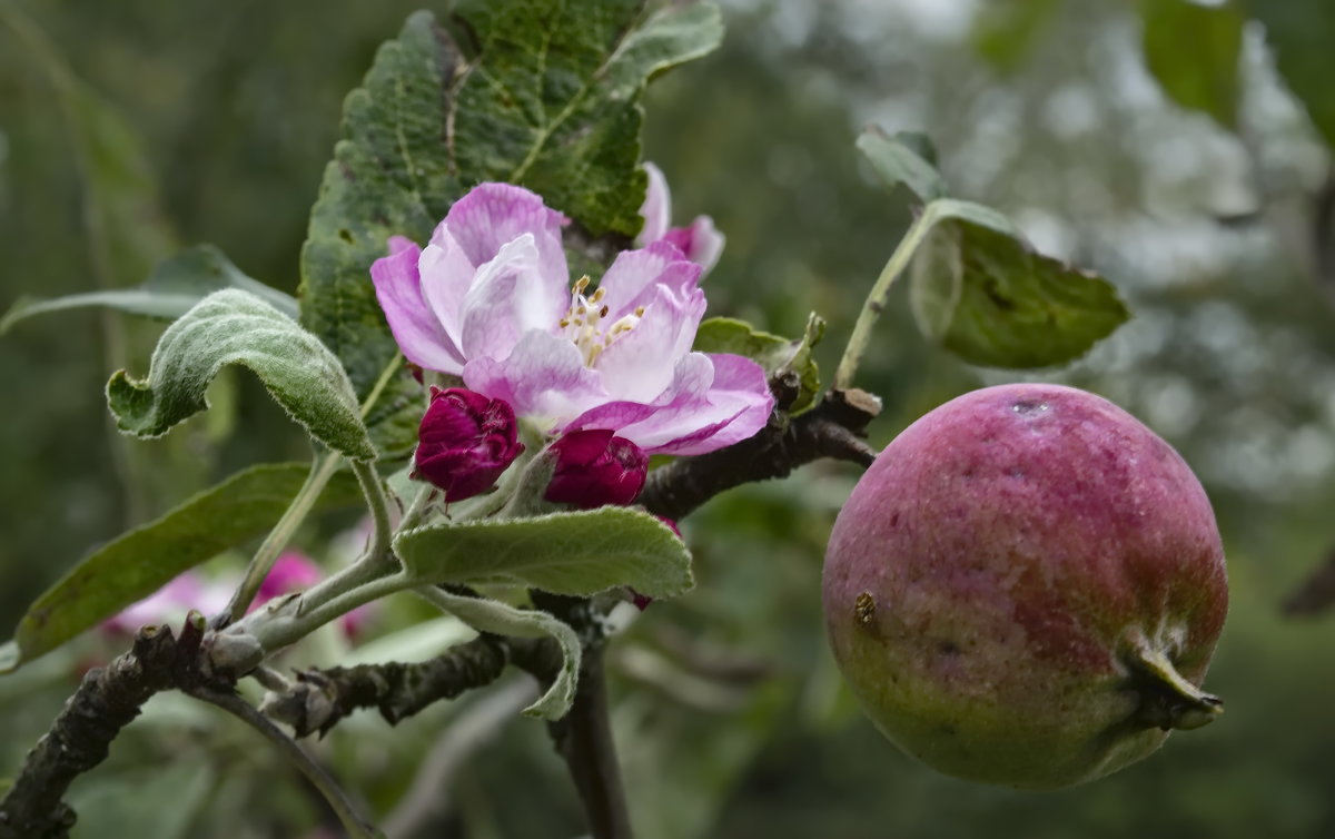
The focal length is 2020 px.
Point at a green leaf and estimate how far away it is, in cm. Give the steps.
Pixel: (552, 552)
Edge pixels: (394, 550), (688, 554)
Size in the image = sqrt((688 - 394)^2 + (554 - 550)^2) = 294 px
Physical size ≈ 3.1 cm
Depth = focal length * physical size / size in the image = 2020 * 3.1 / 294 = 21.3 cm
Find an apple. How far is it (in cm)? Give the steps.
Pixel: (1027, 590)
Edge pixels: (899, 437), (1159, 746)
Size in the image = sqrt((1159 - 899)^2 + (746 - 437)^2) = 404 px
Physical size ≈ 4.4 cm
Depth = focal length * physical size / size in the image = 2020 * 4.4 / 404 = 22.0 cm
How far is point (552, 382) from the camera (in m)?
0.22
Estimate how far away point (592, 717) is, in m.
0.26
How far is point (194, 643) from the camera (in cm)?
22.3
